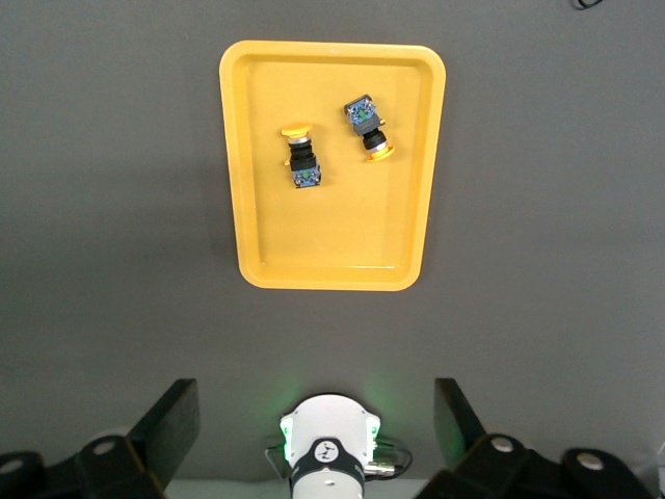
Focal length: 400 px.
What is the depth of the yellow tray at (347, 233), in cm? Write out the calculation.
Actual span ≈ 33.5 cm
Opposite edges: (326, 288), (333, 43)
Apparent span = √((333 − 326)² + (288 − 43)²) = 245 px
Depth = focal length × actual span ÷ apparent span = 400 × 33.5 ÷ 245 = 54.7 cm
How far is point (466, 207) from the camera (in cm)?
57.8
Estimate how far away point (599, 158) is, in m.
0.54
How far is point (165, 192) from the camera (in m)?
0.57
